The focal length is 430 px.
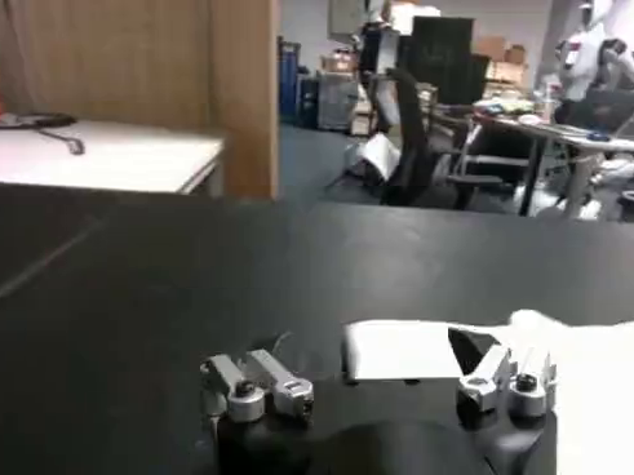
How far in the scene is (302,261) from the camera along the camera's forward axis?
0.457 metres

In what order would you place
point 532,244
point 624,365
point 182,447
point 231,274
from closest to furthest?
1. point 182,447
2. point 624,365
3. point 231,274
4. point 532,244

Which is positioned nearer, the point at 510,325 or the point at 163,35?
the point at 510,325

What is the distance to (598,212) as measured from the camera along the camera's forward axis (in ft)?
8.886

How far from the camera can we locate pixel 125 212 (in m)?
0.557

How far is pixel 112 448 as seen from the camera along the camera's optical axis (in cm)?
23.7

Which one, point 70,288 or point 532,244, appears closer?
point 70,288

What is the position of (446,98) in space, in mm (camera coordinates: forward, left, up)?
(2278, -710, 760)

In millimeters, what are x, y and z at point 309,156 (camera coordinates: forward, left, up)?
(4595, 71, 864)

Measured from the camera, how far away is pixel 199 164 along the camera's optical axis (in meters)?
0.871

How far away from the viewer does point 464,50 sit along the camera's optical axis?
7.018 feet

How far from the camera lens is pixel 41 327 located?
1.089 feet

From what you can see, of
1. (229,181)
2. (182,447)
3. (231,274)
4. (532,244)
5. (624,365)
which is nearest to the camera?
(182,447)

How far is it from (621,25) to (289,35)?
15.227 ft

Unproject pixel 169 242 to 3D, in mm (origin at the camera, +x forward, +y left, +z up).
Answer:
(484, 161, -5)

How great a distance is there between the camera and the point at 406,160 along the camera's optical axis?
5.838ft

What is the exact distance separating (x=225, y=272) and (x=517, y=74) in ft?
22.110

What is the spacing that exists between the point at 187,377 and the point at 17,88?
132.7 cm

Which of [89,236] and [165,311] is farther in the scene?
[89,236]

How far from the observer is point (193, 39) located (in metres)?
1.298

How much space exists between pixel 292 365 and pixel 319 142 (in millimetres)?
5099

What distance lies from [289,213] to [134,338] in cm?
30.3

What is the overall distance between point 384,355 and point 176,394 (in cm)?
13.8
